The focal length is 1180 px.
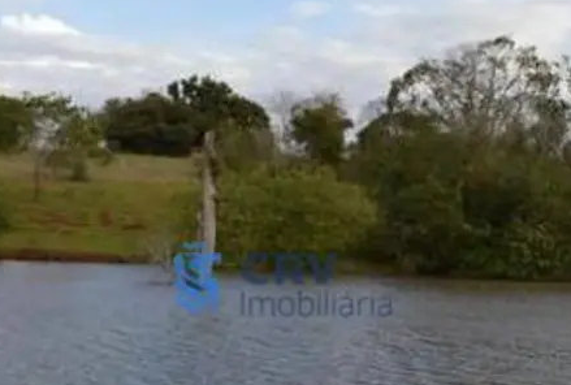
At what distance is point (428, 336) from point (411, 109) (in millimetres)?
11616

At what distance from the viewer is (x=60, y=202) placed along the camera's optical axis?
20766 mm

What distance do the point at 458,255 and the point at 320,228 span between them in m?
4.84

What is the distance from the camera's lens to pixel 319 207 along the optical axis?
21634 millimetres

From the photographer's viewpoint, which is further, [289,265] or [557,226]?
[557,226]

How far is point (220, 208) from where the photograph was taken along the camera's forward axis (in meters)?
20.7

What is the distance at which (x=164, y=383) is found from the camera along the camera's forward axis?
972 cm

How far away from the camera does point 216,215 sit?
807 inches

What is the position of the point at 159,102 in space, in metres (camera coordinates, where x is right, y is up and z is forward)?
(-2.16, 1.54, 20.18)

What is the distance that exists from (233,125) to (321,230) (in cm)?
260

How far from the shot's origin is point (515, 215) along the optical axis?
2560cm

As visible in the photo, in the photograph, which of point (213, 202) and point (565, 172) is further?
point (565, 172)

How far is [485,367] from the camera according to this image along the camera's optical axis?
11453 mm

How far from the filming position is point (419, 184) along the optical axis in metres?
24.9

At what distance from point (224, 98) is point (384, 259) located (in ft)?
18.0

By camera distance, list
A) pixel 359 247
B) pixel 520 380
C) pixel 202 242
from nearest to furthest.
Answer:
pixel 520 380, pixel 202 242, pixel 359 247

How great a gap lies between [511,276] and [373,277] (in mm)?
3873

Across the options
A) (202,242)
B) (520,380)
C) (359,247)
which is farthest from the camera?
(359,247)

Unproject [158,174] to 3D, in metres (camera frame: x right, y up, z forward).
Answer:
(-2.18, 0.30, 20.10)

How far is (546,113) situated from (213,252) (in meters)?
9.91

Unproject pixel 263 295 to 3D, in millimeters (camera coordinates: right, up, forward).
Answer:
(-333, -1558, 17714)

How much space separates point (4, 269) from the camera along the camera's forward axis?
20264 mm
